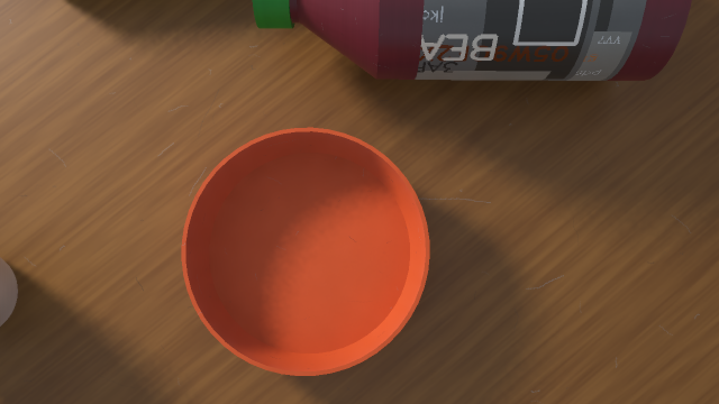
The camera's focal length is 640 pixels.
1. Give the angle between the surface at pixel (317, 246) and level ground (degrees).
about 0 deg
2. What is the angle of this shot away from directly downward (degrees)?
about 7 deg
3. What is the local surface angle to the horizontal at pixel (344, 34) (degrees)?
about 69 deg
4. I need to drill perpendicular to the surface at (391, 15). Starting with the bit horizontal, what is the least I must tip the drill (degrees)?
about 50 deg
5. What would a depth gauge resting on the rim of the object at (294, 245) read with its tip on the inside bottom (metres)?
about 0.020 metres
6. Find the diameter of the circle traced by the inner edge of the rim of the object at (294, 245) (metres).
about 0.090 metres
